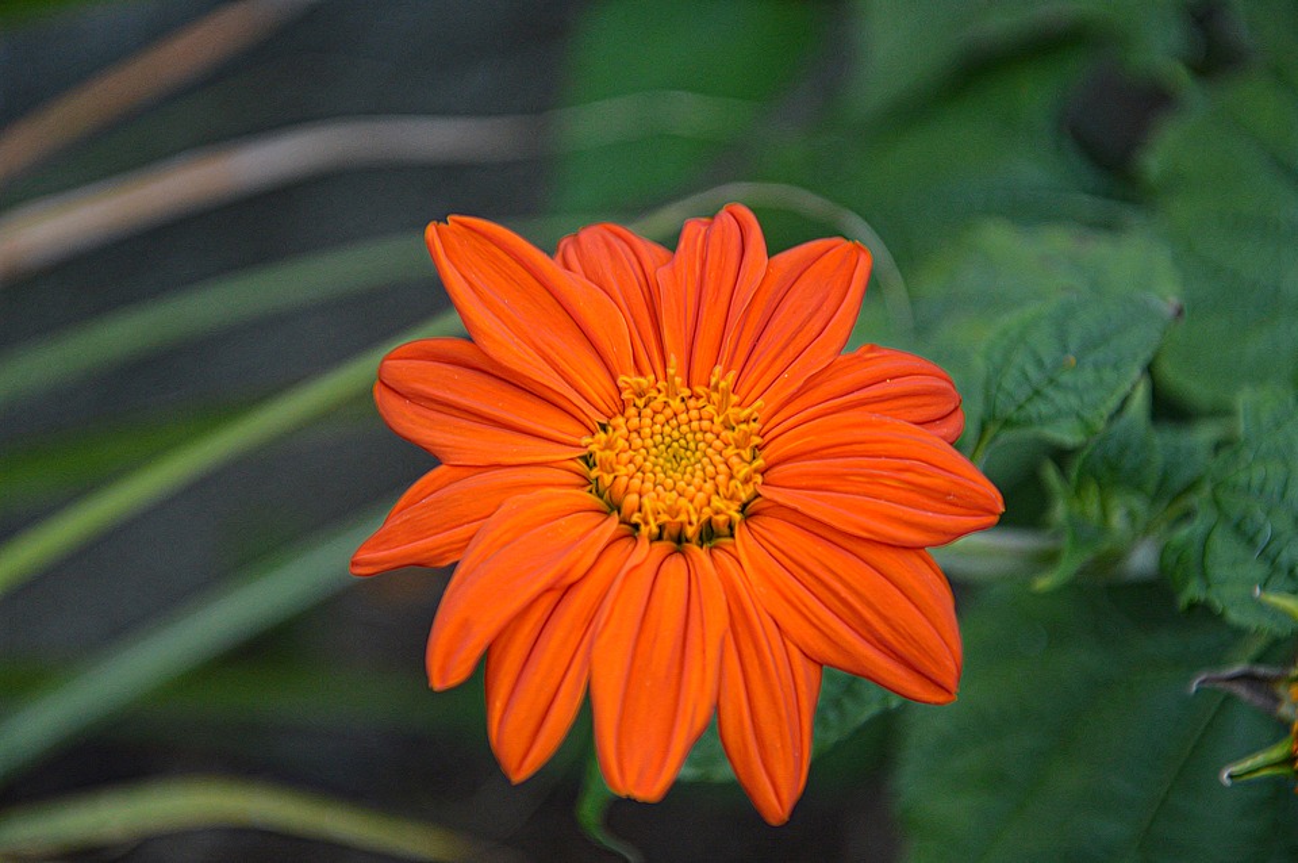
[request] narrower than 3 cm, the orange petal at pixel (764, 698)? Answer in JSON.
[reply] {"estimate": true}
